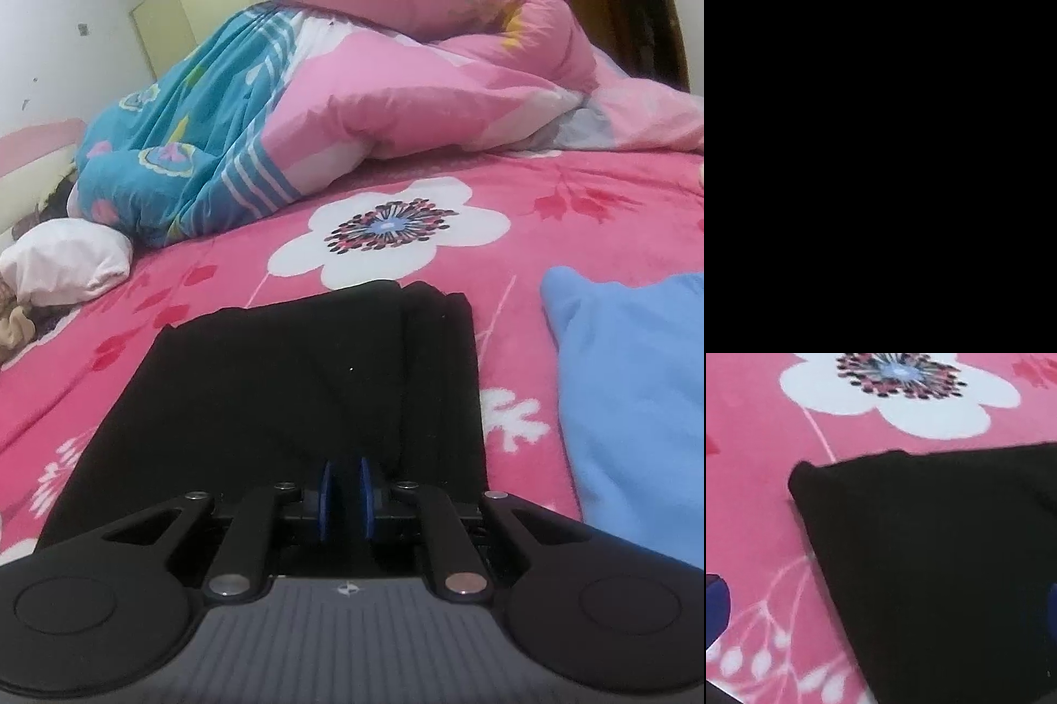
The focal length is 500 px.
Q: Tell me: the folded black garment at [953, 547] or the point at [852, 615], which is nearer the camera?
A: point at [852, 615]
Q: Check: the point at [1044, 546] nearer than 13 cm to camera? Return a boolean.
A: false
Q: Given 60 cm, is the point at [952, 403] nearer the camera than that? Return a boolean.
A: true
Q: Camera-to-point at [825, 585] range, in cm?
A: 26.2
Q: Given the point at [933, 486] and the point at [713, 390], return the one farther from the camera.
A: point at [713, 390]
